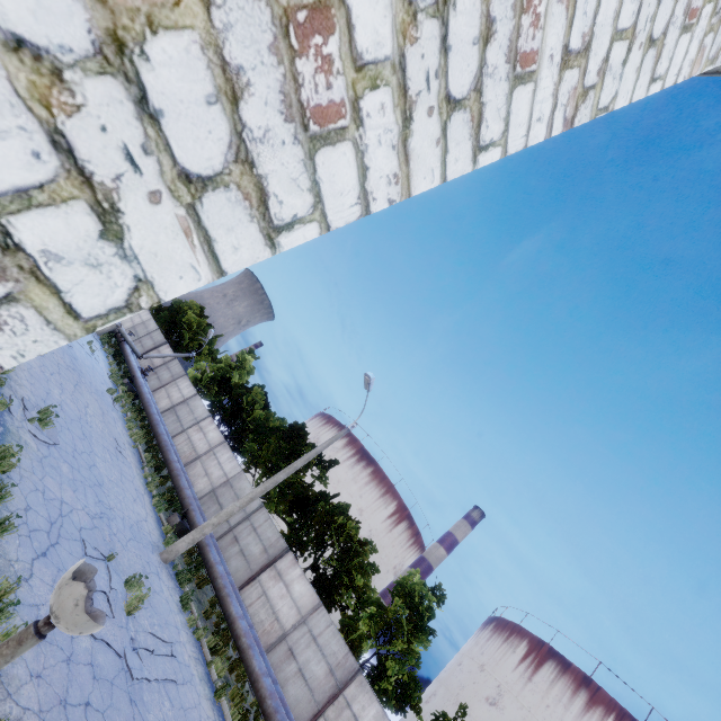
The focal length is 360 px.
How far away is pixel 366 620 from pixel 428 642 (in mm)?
3016

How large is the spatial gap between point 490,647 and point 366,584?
70632 millimetres

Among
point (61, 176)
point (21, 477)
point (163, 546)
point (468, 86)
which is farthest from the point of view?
point (163, 546)

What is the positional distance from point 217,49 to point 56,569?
10136 mm

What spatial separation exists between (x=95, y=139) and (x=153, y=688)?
11.5 metres

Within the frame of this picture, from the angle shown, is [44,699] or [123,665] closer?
[44,699]

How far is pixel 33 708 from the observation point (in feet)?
17.2

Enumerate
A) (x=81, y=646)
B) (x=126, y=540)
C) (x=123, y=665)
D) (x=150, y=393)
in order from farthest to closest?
(x=150, y=393), (x=126, y=540), (x=123, y=665), (x=81, y=646)

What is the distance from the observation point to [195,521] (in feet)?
53.0

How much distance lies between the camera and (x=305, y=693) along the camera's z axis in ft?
44.7

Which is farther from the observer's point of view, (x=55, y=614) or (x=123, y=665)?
(x=123, y=665)

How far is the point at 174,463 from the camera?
61.5ft

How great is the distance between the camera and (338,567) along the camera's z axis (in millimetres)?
19844

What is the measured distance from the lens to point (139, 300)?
1.31m

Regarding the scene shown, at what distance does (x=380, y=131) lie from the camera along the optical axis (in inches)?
61.9

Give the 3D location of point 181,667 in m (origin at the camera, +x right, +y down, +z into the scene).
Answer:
(-4.94, 8.49, 9.97)

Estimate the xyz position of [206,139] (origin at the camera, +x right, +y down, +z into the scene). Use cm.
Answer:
(-51, -74, 120)

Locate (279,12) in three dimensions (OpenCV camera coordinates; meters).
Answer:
(-0.26, -1.12, 1.16)

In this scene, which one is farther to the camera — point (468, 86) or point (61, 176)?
point (468, 86)

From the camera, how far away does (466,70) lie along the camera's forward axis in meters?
1.70

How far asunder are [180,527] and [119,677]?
31.9ft

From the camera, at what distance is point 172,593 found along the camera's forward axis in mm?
12344

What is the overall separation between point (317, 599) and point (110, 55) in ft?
61.5
